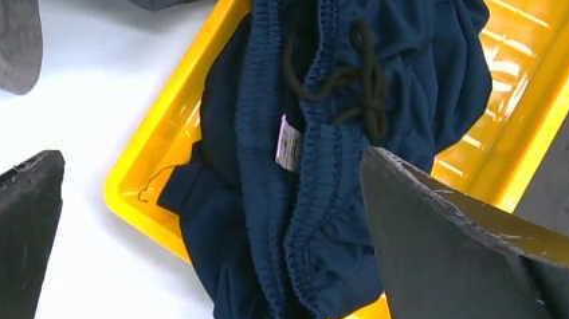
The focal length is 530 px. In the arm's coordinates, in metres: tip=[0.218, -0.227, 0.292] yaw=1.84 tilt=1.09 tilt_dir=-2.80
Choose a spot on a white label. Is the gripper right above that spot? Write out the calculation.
White label: at (289, 146)
Where the gripper would land: (257, 187)
Gap right in the picture ≈ 0.021 m
Gap up in the picture ≈ 0.026 m
Picture right, in the arm's axes = (cos(yaw), sin(yaw)) = (cos(1.84), sin(1.84)) = (-0.266, 0.964)
Picture up, in the arm's axes = (-sin(yaw), cos(yaw)) = (-0.964, -0.266)
Move = gap right × picture right + gap up × picture up = 0.021 × (-0.266, 0.964) + 0.026 × (-0.964, -0.266) = (-0.031, 0.013) m
Goal = tip + move = (0.218, -0.227) + (-0.031, 0.013) = (0.187, -0.214) m
Length of the move = √((-0.031)² + 0.013²) = 0.034 m
Lined up (within 0.02 m)? 0.034 ≥ 0.02, so no
